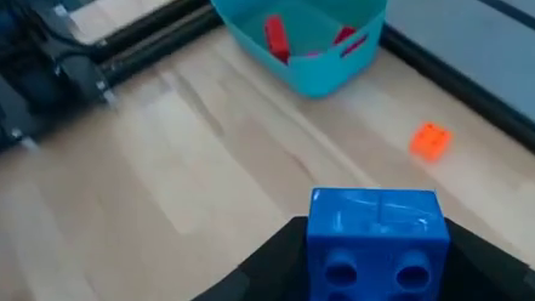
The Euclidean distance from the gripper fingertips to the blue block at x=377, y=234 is 0.7in.
